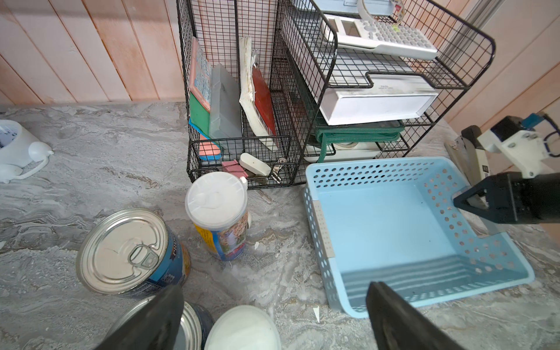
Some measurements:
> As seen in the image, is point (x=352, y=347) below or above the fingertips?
below
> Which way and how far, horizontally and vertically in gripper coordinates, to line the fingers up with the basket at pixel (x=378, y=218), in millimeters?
right: 202 millimeters / down: 148 millimeters
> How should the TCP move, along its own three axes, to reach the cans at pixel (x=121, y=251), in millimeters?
left: 164 millimeters / down: 72 millimeters / forward: 93 millimeters
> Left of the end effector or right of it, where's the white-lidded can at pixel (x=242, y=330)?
left
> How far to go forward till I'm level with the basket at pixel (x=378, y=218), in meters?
0.247 meters
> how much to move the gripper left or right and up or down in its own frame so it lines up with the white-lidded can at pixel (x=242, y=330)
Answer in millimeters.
left: 28 millimeters / down: 99 millimeters
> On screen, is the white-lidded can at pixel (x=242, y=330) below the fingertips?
yes
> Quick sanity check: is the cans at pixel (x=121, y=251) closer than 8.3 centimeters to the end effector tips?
no
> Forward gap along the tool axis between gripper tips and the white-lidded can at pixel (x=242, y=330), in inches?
1.4 inches
